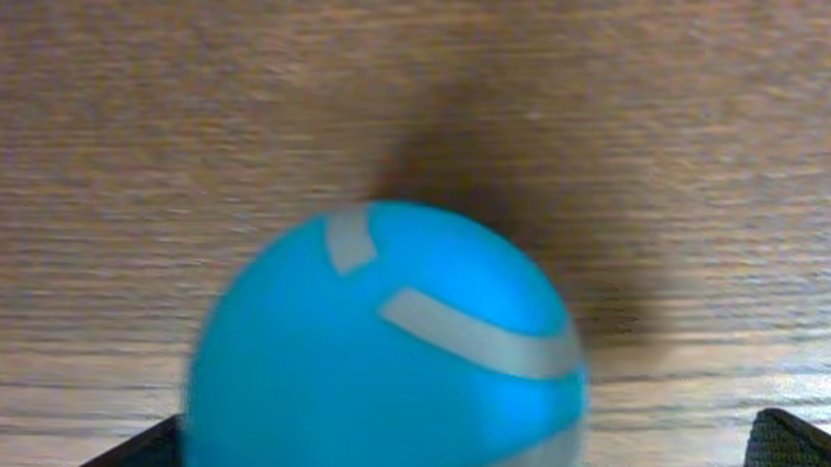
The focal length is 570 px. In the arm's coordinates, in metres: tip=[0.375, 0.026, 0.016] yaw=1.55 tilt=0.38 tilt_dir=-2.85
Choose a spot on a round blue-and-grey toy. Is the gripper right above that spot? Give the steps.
Round blue-and-grey toy: at (385, 392)
Going straight down, the gripper lands at: (476, 443)
Error right in the picture ≈ -0.010 m
Error up in the picture ≈ 0.015 m
Picture right, in the arm's axes = (cos(yaw), sin(yaw)) = (cos(1.55), sin(1.55)) = (0.021, 1.000)
Picture up, in the arm's axes = (-sin(yaw), cos(yaw)) = (-1.000, 0.021)
Move = error right × picture right + error up × picture up = -0.010 × (0.021, 1.000) + 0.015 × (-1.000, 0.021) = (-0.015, -0.010) m
Goal = tip + move = (0.375, 0.026) + (-0.015, -0.010) = (0.360, 0.016) m
Length of the move = √((-0.015)² + (-0.010)²) = 0.018 m
Lined up (within 0.02 m)? 0.018 < 0.02, so yes
